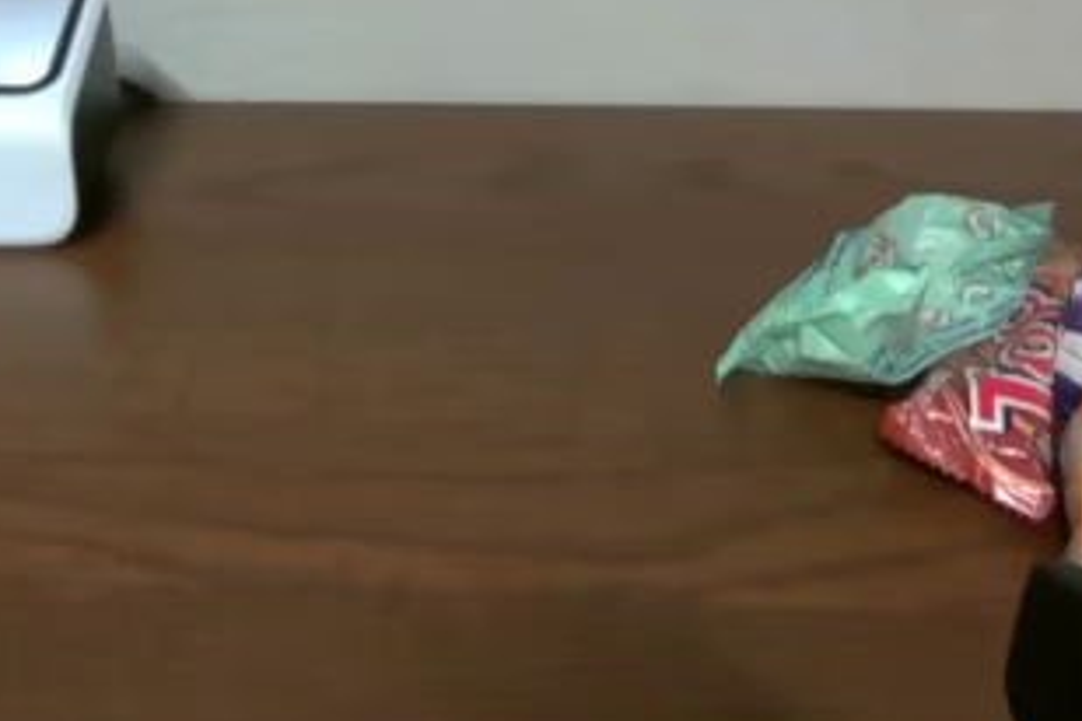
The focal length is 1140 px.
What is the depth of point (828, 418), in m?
0.384
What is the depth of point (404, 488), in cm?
35.9
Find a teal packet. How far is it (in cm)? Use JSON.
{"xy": [915, 285], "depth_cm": 37.2}
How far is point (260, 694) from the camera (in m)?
0.293
